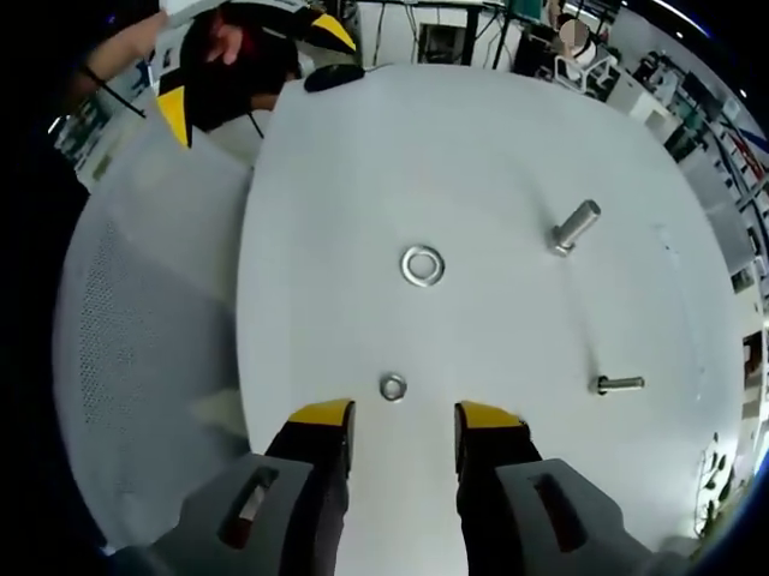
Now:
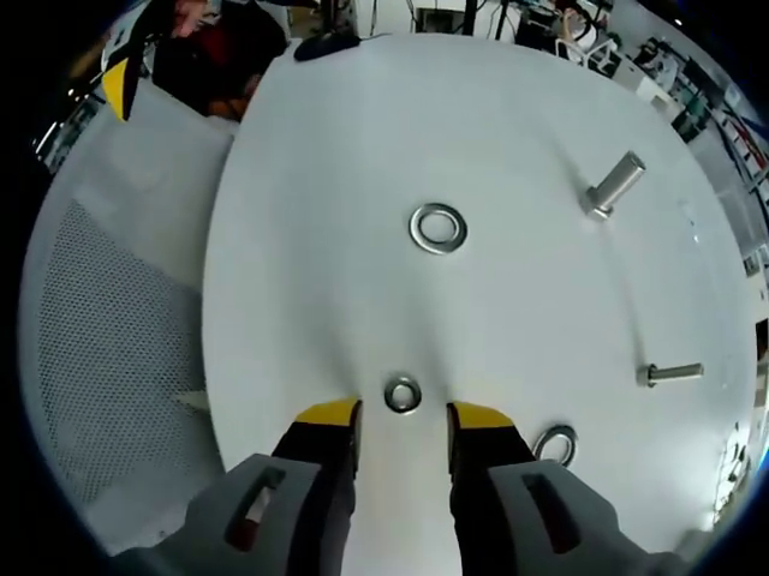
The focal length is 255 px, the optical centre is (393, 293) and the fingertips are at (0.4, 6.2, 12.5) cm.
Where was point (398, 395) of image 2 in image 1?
[389, 388]
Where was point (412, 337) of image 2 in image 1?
[401, 351]
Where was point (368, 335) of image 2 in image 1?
[368, 345]
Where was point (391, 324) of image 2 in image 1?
[385, 338]
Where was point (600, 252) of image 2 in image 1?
[558, 283]
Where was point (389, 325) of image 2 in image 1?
[384, 339]
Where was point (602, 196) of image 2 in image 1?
[564, 234]
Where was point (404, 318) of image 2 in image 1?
[395, 334]
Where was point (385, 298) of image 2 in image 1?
[381, 319]
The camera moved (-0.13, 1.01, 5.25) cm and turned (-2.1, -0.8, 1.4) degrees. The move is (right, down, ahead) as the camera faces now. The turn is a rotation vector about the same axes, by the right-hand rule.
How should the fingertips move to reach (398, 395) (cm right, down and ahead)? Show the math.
In image 1: (389, 388)
Lens distortion: too large to triangulate
Depth ≈ 12.2 cm
Right of the camera ≈ 0.3 cm
Down from the camera ≈ 5.2 cm
From the fingertips = (right, down, depth) - fingertips = (0.3, 5.2, 12.2) - (0.4, 6.2, 12.5) = (-0.1, -1.0, -0.3) cm
Would closing now pinch that exact spot? yes
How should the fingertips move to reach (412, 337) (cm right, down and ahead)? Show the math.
In image 1: (401, 351)
Lens distortion: small
Corrected for the turn = (401, 351) rotated by (2.1, 0.8, -1.4) degrees = (406, 341)
Shift in x = 406 - 412 = -6 px, too small to triangulate
Depth ≈ 13.1 cm
Right of the camera = (x - centre x) · depth / focal length = (412 - 393) · 13.1 / 255 = 1.0 cm
Down from the camera = (y - centre y) · depth / focal length = (337 - 293) · 13.1 / 255 = 2.3 cm
From the fingertips = (right, down, depth) - fingertips = (1.0, 2.3, 13.1) - (0.4, 6.2, 12.5) = (0.6, -3.9, 0.6) cm
Would closing now pinch that exact spot? no
